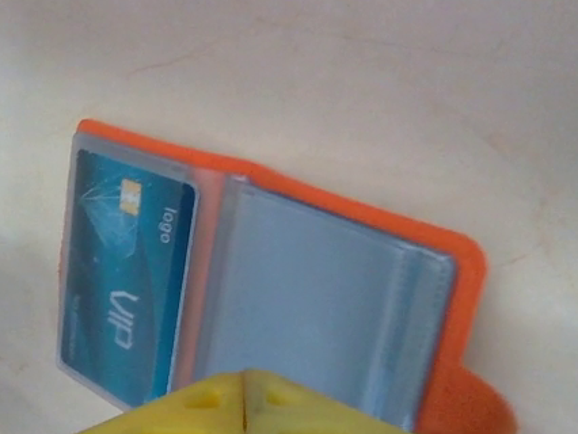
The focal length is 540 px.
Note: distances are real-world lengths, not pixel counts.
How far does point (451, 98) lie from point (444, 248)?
0.121 ft

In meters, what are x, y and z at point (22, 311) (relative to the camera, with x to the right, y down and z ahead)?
(-0.118, 0.042, 0.226)

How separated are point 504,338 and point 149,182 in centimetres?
11.0

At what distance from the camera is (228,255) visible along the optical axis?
158 mm

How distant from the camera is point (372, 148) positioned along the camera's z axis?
14.3 centimetres

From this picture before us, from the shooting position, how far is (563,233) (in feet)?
0.415

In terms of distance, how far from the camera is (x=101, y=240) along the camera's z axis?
0.599 feet

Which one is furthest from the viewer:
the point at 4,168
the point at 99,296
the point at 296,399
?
the point at 4,168

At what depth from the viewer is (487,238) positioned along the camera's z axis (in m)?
0.134

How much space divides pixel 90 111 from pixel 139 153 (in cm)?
3.1

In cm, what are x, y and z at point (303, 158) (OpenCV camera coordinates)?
(0.4, -1.7, 15.3)

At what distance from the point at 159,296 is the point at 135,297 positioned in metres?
0.012

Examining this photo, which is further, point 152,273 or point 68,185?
point 68,185

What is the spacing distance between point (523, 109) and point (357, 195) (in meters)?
0.045

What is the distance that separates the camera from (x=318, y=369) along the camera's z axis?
0.150 m

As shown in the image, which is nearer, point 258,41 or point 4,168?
point 258,41

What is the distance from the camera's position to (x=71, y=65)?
0.619 feet

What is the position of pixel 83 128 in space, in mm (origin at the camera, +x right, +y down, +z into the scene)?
(-76, -33, 190)

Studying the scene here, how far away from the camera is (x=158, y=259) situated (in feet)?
0.559

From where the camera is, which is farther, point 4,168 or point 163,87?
point 4,168

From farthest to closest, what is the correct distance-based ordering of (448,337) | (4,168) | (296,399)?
(4,168), (448,337), (296,399)

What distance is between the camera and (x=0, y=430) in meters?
0.250

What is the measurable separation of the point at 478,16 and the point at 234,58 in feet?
0.221
